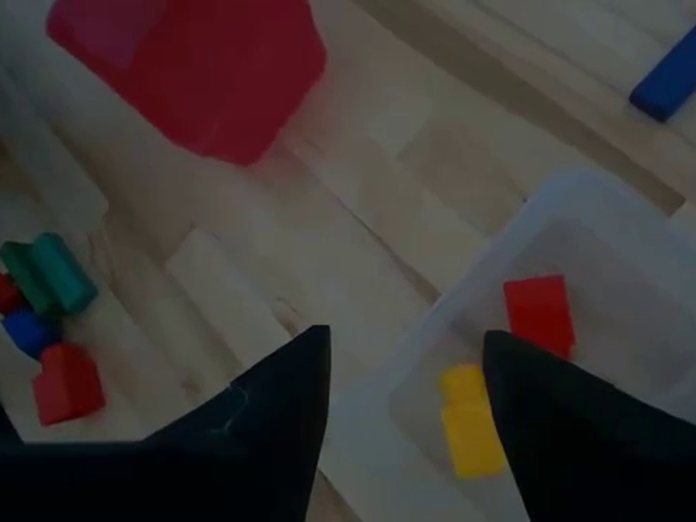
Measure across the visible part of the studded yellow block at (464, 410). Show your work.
Actual size ≈ 5.9 cm
Edges: (453, 369), (483, 476)
Size in pixels = √((483 - 453)² + (476 - 369)²) = 111 px
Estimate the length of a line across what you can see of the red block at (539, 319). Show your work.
Actual size ≈ 3.1 cm
Edges: (511, 325), (570, 314)
Size in pixels = √((570 - 511)² + (325 - 314)²) = 60 px
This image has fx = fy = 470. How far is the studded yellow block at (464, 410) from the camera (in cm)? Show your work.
Depth = focal length × actual size / size in pixels = 470 × 5.9 / 111 = 25.0 cm
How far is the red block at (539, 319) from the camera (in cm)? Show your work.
Depth = focal length × actual size / size in pixels = 470 × 3.1 / 60 = 24.3 cm
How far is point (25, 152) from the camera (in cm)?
43.4
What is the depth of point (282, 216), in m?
0.346
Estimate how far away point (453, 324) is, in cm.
30.1
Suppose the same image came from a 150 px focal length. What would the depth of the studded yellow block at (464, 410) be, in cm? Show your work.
Depth = focal length × actual size / size in pixels = 150 × 5.9 / 111 = 8.0 cm
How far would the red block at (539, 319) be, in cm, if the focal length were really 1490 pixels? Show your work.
Depth = focal length × actual size / size in pixels = 1490 × 3.1 / 60 = 77.0 cm
